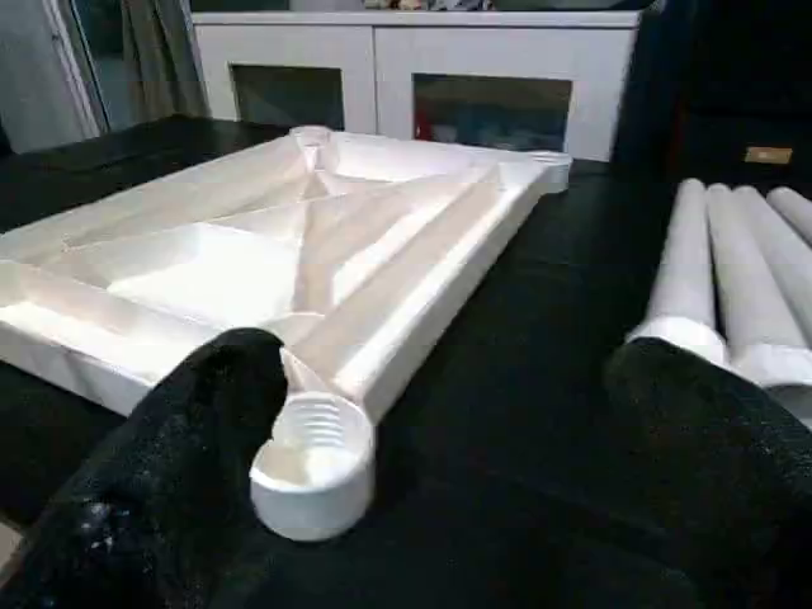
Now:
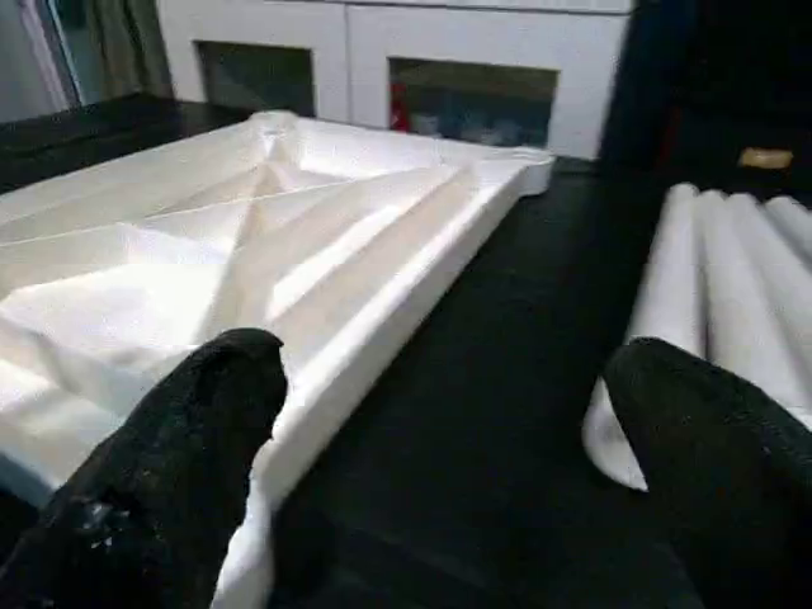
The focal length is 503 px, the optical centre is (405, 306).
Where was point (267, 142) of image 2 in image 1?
[309, 153]
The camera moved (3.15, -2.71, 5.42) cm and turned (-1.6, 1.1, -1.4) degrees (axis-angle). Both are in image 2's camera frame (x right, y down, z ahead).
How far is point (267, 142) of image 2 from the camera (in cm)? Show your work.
In image 1: (309, 153)
Lens distortion: small
With the camera's turn undone = (309, 153) rotated by (1.6, -1.1, 1.4) degrees = (302, 134)
Parallax in x = 302 - 267 = 35 px
Pixels from centre = 302 - 405 = -103 px
Depth = (focal length · move right - pixels from centre · move ahead) / parallax = (503 · 3.15 - (-103) · 5.42) / 35 = (1584.45 - (-558.26)) / 35 = 2142.71 / 35 = 61.2 cm
